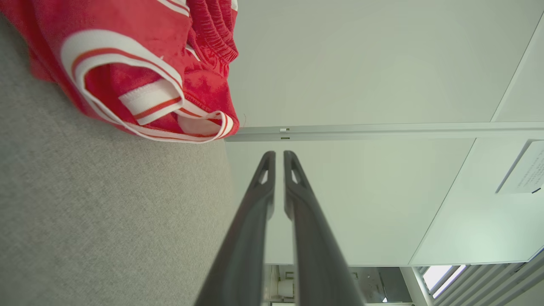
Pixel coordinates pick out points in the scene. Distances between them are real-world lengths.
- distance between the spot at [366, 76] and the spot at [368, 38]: 93 mm
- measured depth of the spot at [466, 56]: 487 mm
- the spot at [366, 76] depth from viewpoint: 552 mm
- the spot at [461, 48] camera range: 483 mm
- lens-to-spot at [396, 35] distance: 505 mm
